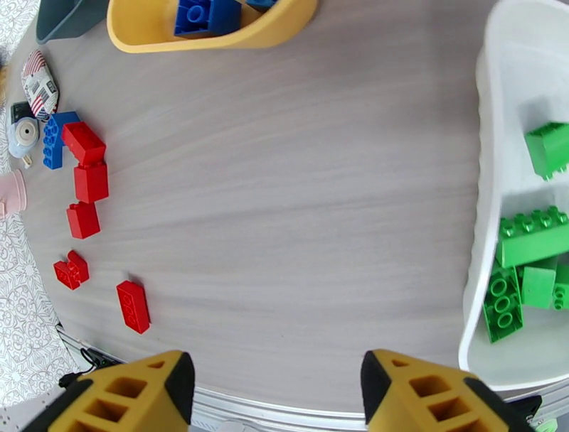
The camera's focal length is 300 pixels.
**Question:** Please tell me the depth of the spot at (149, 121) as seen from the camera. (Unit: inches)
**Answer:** 9.9

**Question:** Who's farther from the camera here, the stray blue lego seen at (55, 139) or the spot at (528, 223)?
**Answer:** stray blue lego seen at (55, 139)

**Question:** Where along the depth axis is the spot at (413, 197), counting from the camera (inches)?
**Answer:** 7.4

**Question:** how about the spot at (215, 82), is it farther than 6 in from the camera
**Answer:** Yes

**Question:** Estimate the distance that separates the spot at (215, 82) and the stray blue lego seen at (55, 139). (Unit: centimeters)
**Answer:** 26.4

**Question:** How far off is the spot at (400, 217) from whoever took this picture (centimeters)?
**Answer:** 19.6

